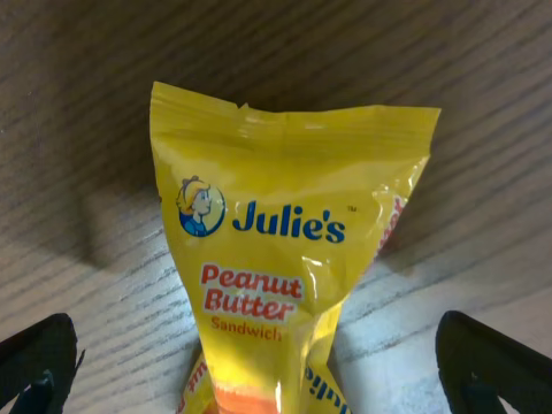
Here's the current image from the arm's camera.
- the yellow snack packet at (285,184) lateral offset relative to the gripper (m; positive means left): -0.008
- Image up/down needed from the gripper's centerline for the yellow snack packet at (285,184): up
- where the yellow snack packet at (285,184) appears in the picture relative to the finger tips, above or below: above
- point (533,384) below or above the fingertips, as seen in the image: below
